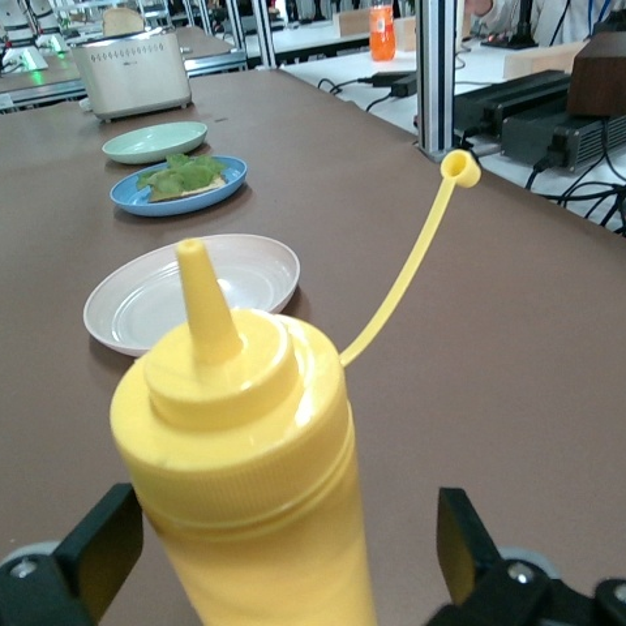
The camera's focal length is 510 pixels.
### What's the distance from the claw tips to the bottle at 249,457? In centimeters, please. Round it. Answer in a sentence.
The bottle at 249,457 sits 6 centimeters from the gripper's fingertips.

